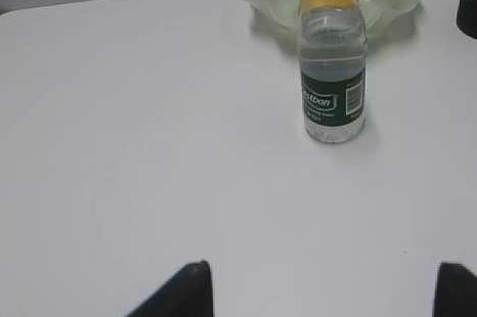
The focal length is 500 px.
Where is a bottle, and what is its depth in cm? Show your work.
Position in the image: (332, 31)
Opposite edges: (299, 44), (365, 44)
Size in pixels = 365 − 299 = 66 px
Actual size ≈ 5.5 cm
Depth = focal length × actual size ÷ size in pixels = 500 × 5.5 ÷ 66 = 41.7 cm
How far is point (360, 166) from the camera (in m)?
0.461
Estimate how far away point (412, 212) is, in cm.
42.5
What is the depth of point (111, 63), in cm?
57.8
